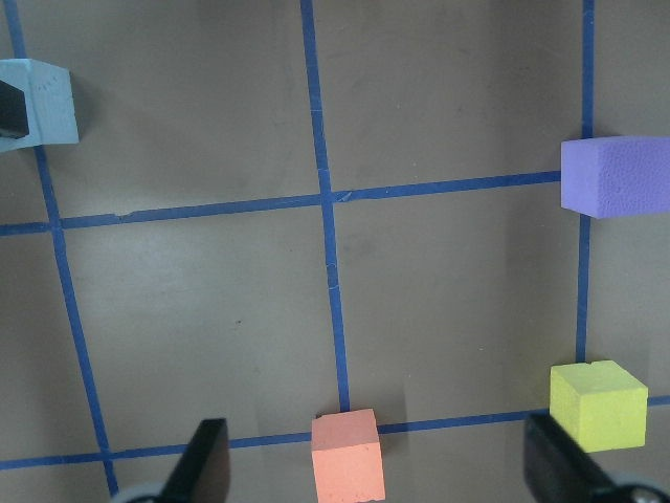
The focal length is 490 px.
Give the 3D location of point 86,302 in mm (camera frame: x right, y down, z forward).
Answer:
(-233, 47, 452)

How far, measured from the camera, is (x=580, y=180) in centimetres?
40.4

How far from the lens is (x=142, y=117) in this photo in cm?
41.6

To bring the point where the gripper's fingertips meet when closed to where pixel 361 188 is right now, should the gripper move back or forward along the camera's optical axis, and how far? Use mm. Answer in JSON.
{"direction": "forward", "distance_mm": 274}

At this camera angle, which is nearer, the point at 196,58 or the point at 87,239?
the point at 196,58

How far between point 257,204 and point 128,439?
271 millimetres

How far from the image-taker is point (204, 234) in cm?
44.0

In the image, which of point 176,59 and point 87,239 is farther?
point 87,239

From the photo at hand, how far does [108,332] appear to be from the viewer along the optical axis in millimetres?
459

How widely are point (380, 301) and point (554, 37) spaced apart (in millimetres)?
273

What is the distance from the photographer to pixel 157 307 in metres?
0.46

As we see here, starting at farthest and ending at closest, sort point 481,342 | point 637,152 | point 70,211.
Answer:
1. point 481,342
2. point 70,211
3. point 637,152

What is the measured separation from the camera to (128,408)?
1.564 feet

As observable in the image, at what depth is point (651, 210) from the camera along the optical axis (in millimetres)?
381

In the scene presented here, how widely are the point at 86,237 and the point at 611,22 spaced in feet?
1.62

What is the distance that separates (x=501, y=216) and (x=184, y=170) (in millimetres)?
287

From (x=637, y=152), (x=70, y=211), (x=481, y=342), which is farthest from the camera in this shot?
(x=481, y=342)

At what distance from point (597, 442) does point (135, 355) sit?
1.415 ft

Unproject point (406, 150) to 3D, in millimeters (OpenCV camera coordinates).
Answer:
(61, -89, 428)

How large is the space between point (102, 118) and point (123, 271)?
135mm

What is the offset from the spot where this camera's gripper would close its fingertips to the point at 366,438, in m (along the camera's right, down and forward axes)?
(0.015, 0.110, 0.276)

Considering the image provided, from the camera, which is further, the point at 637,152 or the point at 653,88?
the point at 653,88

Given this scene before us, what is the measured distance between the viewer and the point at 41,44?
1.315 feet

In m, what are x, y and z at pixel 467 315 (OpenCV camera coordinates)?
(0.124, 0.061, 0.465)

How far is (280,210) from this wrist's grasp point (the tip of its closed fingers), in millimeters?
299

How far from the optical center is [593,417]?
0.43 metres

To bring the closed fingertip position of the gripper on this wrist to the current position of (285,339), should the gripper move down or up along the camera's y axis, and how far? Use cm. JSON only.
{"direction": "down", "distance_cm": 2.6}
